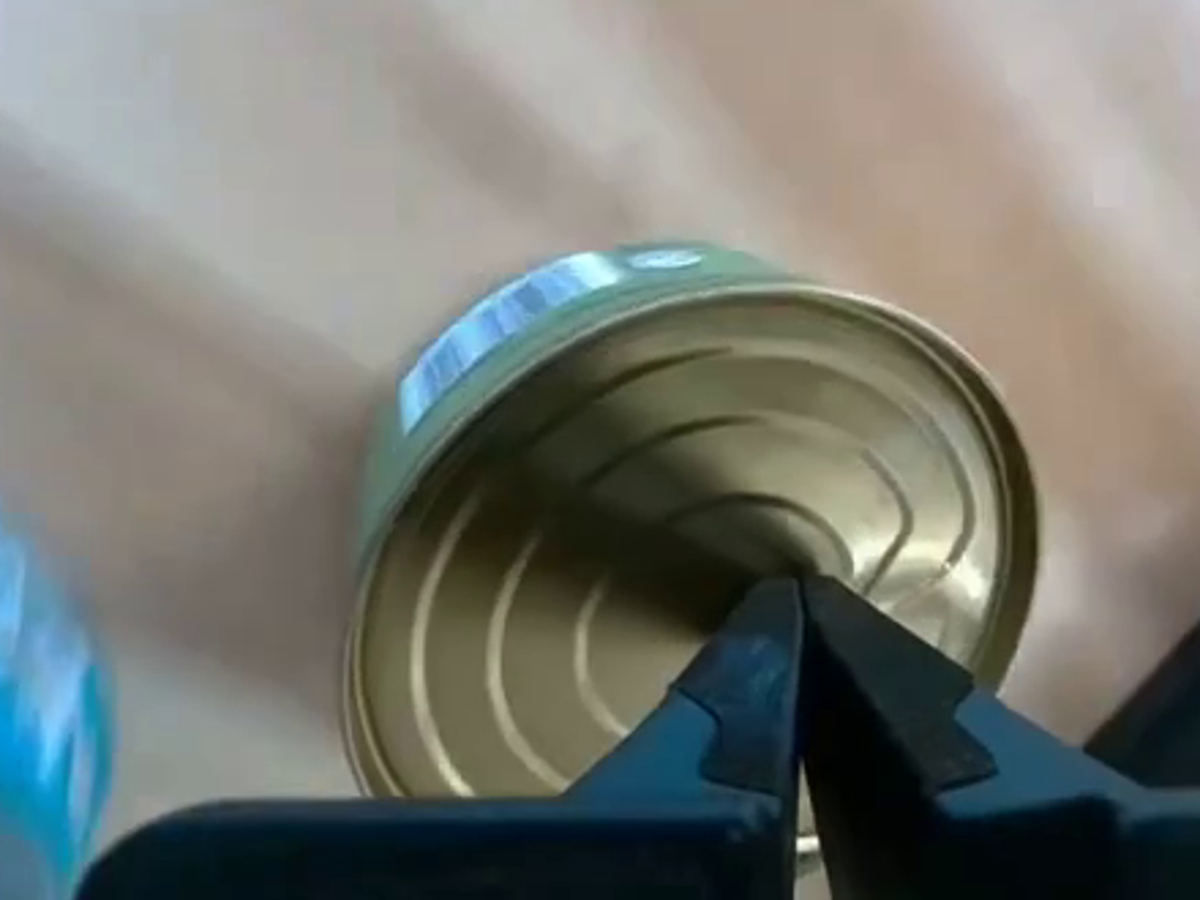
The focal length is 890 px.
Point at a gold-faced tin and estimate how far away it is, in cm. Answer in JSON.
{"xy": [696, 525], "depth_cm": 10.7}
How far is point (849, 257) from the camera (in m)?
0.117
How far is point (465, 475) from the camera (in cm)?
9.6
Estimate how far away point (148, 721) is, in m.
0.106
